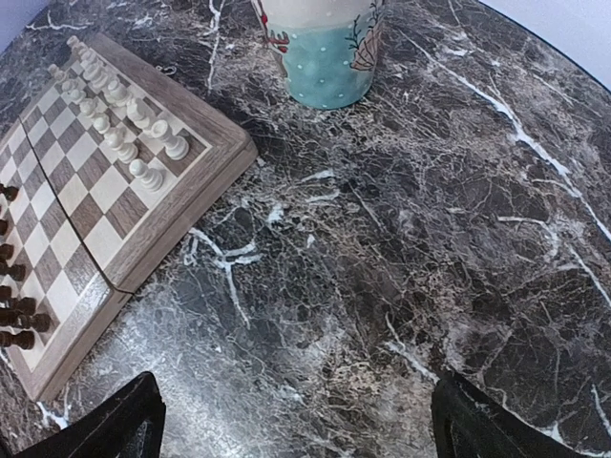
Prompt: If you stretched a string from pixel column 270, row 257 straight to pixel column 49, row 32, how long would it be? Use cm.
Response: 56 cm

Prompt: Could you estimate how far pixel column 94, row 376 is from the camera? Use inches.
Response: 8 in

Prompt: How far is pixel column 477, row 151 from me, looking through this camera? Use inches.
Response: 9 in

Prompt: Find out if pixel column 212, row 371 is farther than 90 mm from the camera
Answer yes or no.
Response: yes

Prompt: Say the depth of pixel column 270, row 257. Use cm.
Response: 22 cm

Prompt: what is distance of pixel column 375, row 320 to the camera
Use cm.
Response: 20 cm

